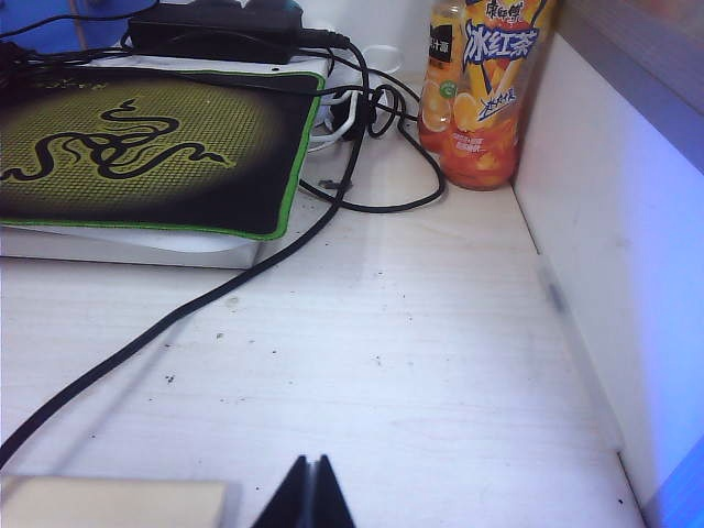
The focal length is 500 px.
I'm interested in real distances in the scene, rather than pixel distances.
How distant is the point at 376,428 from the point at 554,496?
0.280 feet

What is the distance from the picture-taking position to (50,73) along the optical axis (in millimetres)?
440

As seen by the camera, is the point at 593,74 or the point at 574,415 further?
the point at 593,74

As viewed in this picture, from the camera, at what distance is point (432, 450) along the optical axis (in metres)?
0.24

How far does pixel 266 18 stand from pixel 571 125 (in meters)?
0.32

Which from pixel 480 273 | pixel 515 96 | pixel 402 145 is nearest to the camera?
pixel 480 273

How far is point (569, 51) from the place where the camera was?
336 millimetres

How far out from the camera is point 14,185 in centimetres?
29.5

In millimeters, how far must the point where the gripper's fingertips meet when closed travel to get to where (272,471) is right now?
149

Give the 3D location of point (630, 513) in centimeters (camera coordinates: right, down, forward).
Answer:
(12.1, 11.1, 22.2)

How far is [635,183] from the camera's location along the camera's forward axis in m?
0.25

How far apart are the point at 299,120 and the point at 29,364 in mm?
235

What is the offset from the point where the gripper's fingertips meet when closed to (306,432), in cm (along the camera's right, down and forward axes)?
(-1.7, 4.6, 15.0)

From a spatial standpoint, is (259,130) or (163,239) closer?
(163,239)

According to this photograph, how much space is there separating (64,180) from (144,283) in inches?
3.01

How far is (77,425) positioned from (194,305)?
91 millimetres

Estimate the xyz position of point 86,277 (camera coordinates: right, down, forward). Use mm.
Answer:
(-177, 10, 327)

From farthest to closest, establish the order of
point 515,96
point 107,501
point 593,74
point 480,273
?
point 515,96 → point 480,273 → point 593,74 → point 107,501

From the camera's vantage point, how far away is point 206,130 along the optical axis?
35.8 centimetres

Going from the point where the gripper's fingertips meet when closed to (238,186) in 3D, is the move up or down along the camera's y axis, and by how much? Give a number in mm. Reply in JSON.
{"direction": "up", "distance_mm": 83}

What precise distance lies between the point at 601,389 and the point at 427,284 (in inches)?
4.68

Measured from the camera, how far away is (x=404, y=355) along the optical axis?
0.937 ft

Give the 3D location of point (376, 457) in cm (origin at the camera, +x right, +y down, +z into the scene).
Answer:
(0.9, 9.2, 23.7)

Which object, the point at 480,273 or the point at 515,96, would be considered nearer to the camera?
the point at 480,273

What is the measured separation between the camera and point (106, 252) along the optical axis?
318 mm

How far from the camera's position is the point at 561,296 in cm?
32.6

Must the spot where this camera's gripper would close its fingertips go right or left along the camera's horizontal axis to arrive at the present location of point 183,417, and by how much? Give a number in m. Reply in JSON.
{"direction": "left", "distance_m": 0.078}
